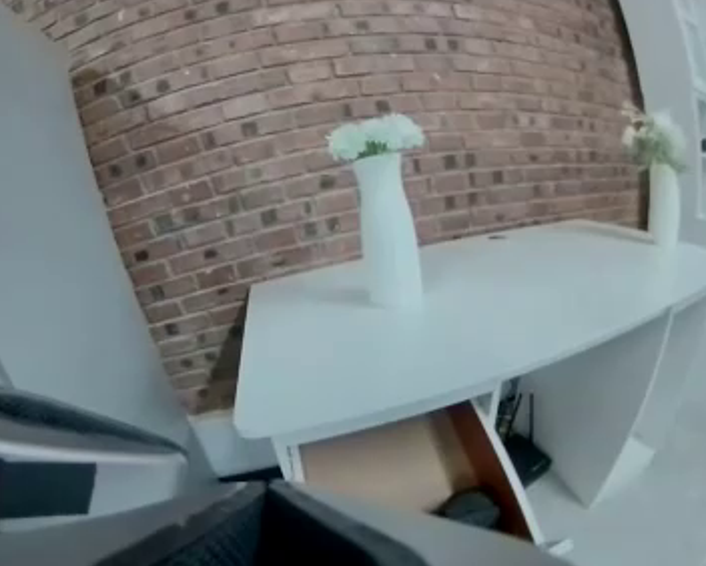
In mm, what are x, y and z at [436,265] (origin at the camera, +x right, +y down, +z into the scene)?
(194, -41, 727)

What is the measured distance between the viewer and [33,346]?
10.43 inches

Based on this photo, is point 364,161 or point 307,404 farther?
point 364,161

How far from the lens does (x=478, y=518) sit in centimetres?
34.0

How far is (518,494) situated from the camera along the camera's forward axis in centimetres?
34.6

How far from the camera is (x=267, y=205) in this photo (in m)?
0.78

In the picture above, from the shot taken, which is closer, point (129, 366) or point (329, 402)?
point (329, 402)

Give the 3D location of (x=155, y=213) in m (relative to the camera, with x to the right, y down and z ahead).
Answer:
(-0.504, -0.200, 0.685)

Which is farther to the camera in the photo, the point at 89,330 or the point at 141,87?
the point at 141,87

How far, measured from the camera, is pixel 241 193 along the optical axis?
74.9 centimetres

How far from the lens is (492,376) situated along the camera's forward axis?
31.8 centimetres

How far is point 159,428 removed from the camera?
592 millimetres

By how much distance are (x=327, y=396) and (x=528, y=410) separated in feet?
3.27

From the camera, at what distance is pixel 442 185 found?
3.030ft

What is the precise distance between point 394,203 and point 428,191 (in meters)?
0.49

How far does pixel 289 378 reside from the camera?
0.35 m

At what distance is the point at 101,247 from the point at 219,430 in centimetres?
68.9

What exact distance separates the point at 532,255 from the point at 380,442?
0.55 m

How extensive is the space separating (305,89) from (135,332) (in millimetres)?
767

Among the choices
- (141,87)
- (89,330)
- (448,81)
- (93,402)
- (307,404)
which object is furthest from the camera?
(448,81)

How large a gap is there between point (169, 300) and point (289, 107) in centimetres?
61.6

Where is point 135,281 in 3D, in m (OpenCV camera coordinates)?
(-0.593, -0.019, 0.700)

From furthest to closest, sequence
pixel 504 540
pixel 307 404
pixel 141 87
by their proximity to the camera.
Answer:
pixel 141 87
pixel 307 404
pixel 504 540
